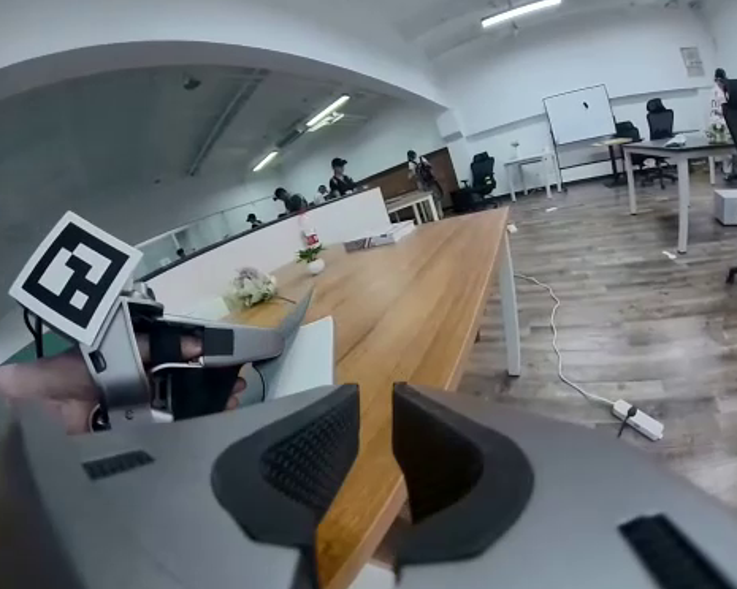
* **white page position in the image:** <301, 355>
